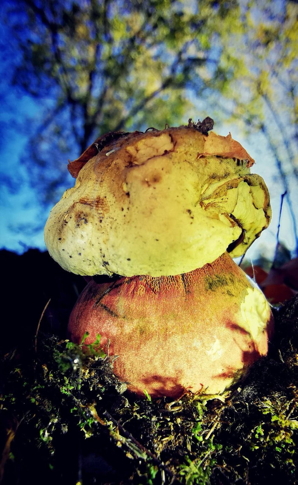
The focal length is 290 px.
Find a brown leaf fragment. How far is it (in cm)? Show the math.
Location: (93, 150)
Edge pixels: (68, 171), (124, 131)
Size in the image = √((124 − 68)² + (171 − 131)²) = 69 px
True size ≈ 3.3 cm
Distance from the camera = focal length × true size ÷ size in the image = 290 × 3.3 ÷ 69 = 13.9 cm
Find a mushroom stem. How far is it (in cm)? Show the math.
Location: (177, 327)
Edge pixels: (68, 327), (270, 327)
Size in the image = 270 − 68 = 202 px
True size ≈ 8.7 cm
Distance from the camera = focal length × true size ÷ size in the image = 290 × 8.7 ÷ 202 = 12.5 cm
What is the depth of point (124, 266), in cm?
11.4
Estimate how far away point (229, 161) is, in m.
0.125
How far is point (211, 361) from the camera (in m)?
0.120
